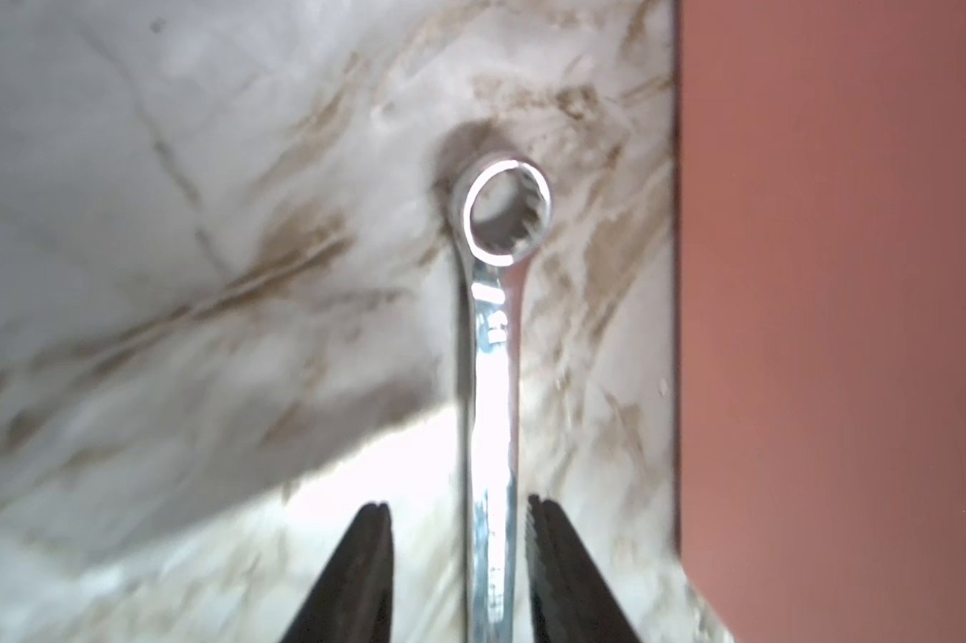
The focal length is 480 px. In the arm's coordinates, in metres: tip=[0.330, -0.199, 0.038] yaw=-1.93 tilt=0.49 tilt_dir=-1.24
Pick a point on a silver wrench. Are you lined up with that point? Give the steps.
Silver wrench: at (501, 230)
Where the gripper would land: (427, 461)
Gap right in the image: about 0.018 m
Gap up in the image: about 0.053 m
Image right, in the arm's axes = (cos(yaw), sin(yaw)) = (cos(-1.93), sin(-1.93)) = (-0.352, -0.936)
Image up, in the arm's axes = (-sin(yaw), cos(yaw)) = (0.936, -0.352)
Move = gap right * image right + gap up * image up = 0.018 * (-0.352, -0.936) + 0.053 * (0.936, -0.352) = (0.043, -0.036) m
Goal = tip + move = (0.330, -0.199) + (0.043, -0.036) = (0.373, -0.235) m
Distance to move = sqrt(0.043^2 + (-0.036)^2) = 0.056 m
Lined up (within 0.02 m)? 0.056 >= 0.02, so no
